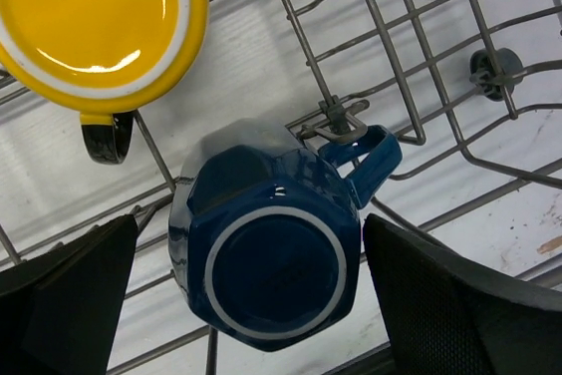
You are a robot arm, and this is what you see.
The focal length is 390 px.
### If the yellow mug seen at x=91, y=9 and the blue mug seen at x=264, y=228 swapped places, which one would move leftward in the picture, the yellow mug seen at x=91, y=9 or the blue mug seen at x=264, y=228?
The blue mug.

### Is the blue mug seen at x=264, y=228 the wrong answer to 'which is more to the left in this image, the blue mug seen at x=264, y=228 or the yellow mug seen at x=91, y=9?'
Yes.

